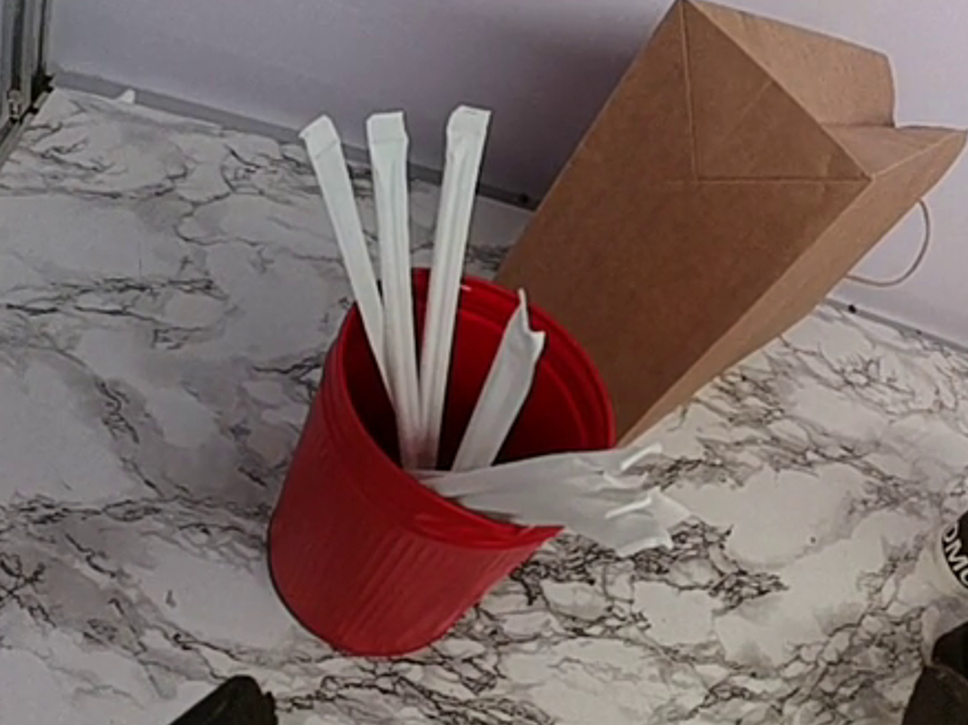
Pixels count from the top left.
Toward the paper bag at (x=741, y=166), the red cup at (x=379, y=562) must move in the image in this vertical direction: up.
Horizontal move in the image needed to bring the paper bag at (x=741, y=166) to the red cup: left.
